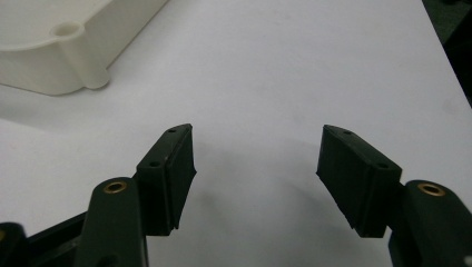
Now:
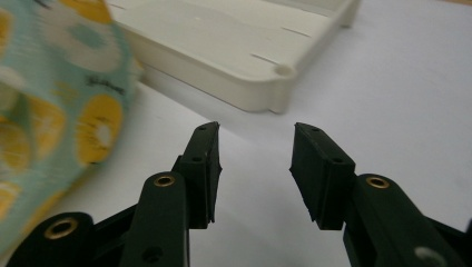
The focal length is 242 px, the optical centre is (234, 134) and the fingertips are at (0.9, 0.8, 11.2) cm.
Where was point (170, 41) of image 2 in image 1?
out of view
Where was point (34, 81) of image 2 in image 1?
out of view
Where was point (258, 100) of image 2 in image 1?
[58, 77]
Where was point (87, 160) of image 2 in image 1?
out of view
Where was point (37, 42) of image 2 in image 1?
out of view
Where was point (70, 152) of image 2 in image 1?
out of view
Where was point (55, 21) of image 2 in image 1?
out of view
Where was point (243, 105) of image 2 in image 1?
[44, 88]
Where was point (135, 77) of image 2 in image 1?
out of view
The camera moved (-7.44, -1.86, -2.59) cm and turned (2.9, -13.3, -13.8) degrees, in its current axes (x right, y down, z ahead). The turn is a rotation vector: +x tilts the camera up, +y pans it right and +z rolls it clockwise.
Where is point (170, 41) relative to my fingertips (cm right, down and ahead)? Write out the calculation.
Same point in image 1: out of view, so can't triangulate
Depth by eye: about 26.2 cm
Right of the camera = (x - centre x) * depth / focal length = (170 - 234) * 26.2 / 242 = -6.9 cm
Down from the camera = (y - centre y) * depth / focal length = (41 - 134) * 26.2 / 242 = -10.1 cm
Offset = (right, down, depth) - fingertips = (-6.9, -10.1, 26.2) - (0.9, 0.8, 11.2) = (-7.8, -10.9, 15.0) cm
If I closed now, would that point be between the fingertips? no
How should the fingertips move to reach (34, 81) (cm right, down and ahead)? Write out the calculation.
Same point in image 1: out of view, so can't triangulate
Depth by eye: about 12.6 cm
Right of the camera: about -10.6 cm
Down from the camera: about -2.8 cm
Offset = (right, down, depth) - fingertips = (-10.6, -2.8, 12.6) - (0.9, 0.8, 11.2) = (-11.5, -3.6, 1.4) cm
If I closed now, would that point be between the fingertips? no
